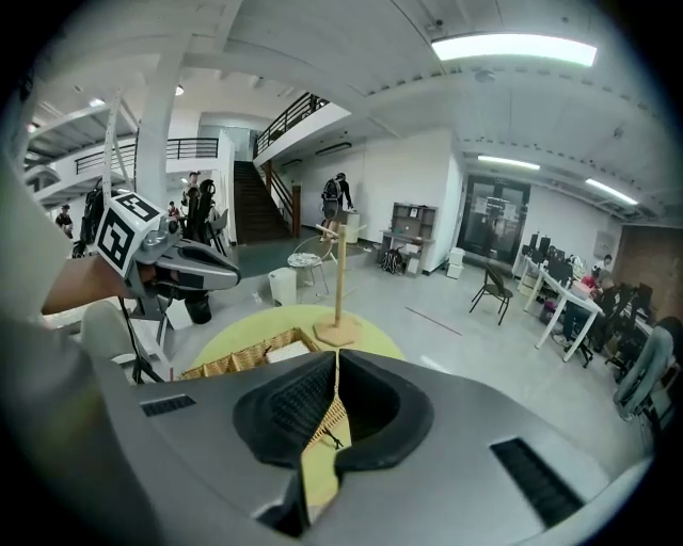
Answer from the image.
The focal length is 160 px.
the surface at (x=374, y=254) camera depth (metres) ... 3.3
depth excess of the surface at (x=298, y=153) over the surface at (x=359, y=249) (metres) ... 1.0
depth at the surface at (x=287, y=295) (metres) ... 1.8
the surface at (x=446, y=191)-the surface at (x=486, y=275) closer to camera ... surface at (x=486, y=275)
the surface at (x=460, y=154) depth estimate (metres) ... 2.6
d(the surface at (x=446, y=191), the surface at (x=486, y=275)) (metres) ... 1.6
